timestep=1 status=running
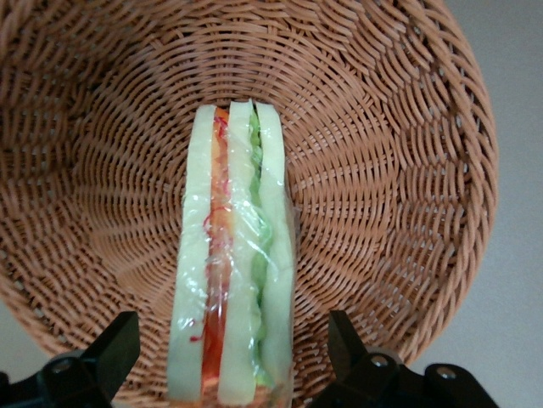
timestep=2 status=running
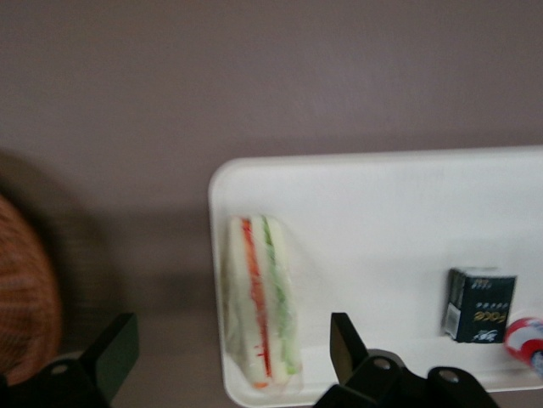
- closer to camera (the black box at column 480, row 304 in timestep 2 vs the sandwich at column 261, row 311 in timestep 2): sandwich
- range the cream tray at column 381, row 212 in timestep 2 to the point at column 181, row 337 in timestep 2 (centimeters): 24.7
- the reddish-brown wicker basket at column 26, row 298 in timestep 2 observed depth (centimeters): 31.6
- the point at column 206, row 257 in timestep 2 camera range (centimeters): 33.5
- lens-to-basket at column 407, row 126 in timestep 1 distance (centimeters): 19.0
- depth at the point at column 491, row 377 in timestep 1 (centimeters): 25.2
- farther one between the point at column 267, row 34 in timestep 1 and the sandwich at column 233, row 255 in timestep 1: point at column 267, row 34 in timestep 1
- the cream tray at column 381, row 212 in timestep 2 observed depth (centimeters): 33.1
